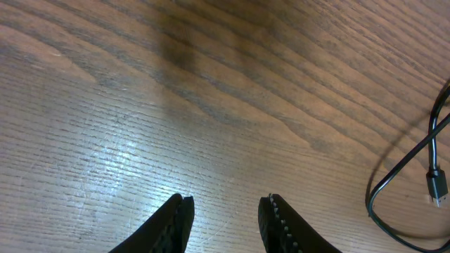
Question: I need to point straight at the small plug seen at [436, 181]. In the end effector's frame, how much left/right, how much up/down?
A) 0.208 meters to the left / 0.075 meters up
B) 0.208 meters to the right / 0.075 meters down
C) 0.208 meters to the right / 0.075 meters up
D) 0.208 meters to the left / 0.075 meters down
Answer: B

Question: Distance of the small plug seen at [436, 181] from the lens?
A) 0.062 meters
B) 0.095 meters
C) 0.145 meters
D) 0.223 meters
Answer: D

